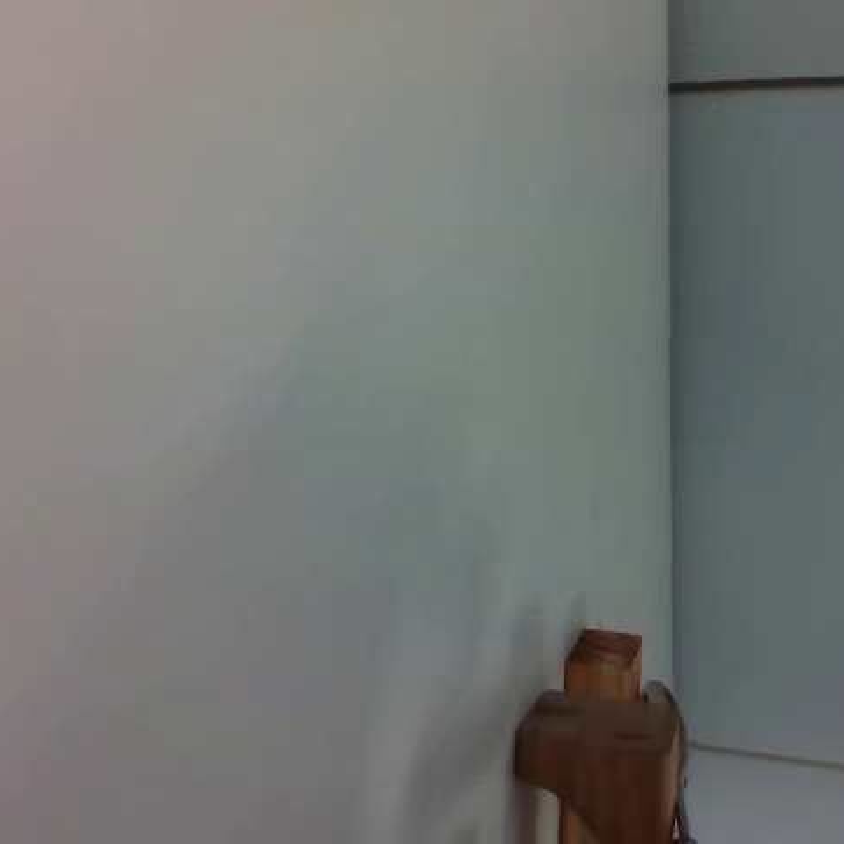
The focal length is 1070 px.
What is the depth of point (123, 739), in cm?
8.6
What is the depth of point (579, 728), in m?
0.207
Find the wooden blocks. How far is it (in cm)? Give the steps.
Pixel: (600, 758)
Opposite edges: (516, 760), (668, 777)
Span in pixels = √((668 − 516)² + (777 − 760)²) = 153 px
Physical span ≈ 3.0 cm
Depth = focal length × physical span ÷ span in pixels = 1070 × 3.0 ÷ 153 = 21.0 cm
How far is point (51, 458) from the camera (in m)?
0.075
